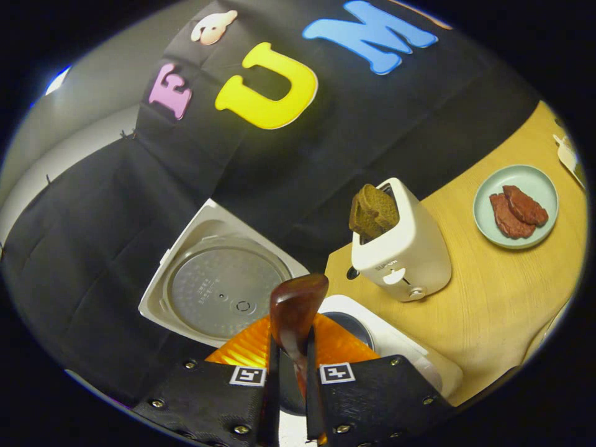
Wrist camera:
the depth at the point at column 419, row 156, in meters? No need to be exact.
approx. 0.44 m

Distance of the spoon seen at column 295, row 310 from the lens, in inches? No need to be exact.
approx. 3 in

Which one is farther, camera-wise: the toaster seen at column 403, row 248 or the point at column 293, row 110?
the point at column 293, row 110

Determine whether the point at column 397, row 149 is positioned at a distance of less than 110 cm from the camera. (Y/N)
Y

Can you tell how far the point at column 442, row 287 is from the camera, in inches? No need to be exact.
approx. 10 in

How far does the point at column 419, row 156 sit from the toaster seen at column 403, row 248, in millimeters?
approx. 361 mm

